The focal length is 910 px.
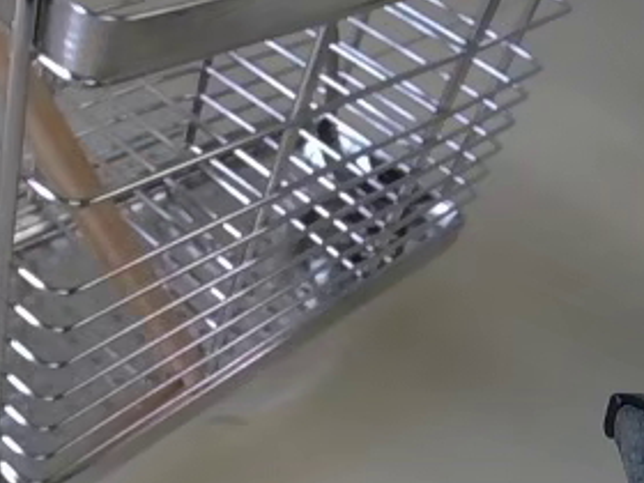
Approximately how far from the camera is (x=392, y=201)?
12.17 inches

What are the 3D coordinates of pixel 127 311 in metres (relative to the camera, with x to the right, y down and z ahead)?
(-0.053, 0.019, 0.245)

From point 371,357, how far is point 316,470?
0.182 ft

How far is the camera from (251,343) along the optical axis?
26.4 cm

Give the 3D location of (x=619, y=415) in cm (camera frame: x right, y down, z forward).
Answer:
(3.3, 2.0, 10.5)

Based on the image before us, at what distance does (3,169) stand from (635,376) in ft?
0.851

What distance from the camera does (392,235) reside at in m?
0.307

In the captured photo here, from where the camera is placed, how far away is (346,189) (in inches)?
10.58

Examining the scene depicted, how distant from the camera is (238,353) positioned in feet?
0.856

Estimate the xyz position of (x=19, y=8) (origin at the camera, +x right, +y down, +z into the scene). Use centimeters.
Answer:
(-4.5, -3.5, 13.6)

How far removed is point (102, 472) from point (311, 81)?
4.02 inches

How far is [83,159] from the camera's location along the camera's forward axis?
0.206 metres

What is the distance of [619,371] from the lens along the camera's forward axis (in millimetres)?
340

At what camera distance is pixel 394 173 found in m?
0.309

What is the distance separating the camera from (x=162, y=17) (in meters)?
0.138

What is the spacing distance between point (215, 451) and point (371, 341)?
7.8 centimetres
